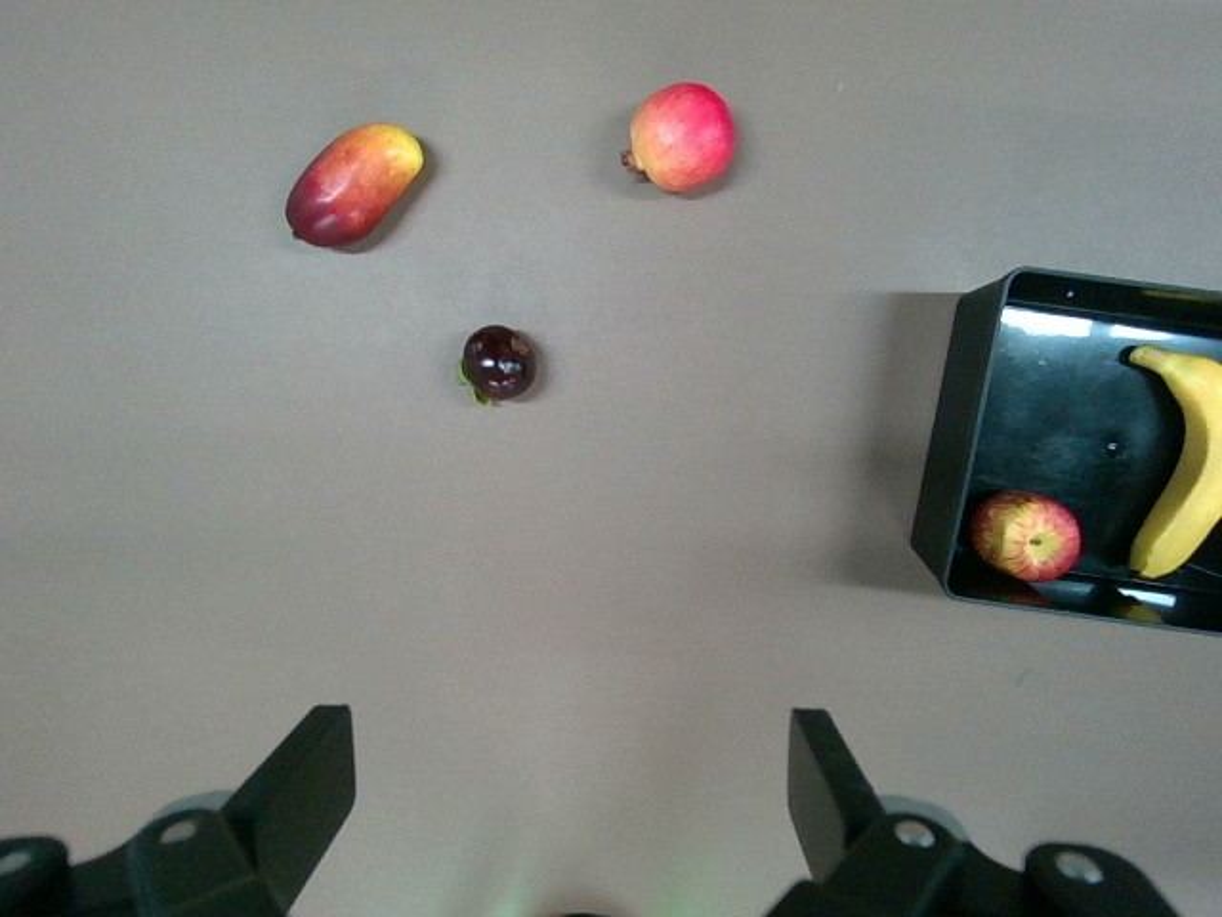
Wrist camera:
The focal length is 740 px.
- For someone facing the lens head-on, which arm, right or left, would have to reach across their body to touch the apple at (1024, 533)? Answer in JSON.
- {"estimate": "right"}
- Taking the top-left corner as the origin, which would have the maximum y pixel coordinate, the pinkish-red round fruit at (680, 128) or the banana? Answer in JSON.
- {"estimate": "the banana"}
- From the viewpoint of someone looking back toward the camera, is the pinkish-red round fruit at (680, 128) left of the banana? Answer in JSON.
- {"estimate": "no"}
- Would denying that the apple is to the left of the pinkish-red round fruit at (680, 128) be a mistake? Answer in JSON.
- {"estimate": "no"}
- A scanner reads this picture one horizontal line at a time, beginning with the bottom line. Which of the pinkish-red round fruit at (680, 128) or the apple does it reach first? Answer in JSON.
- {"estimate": "the apple"}
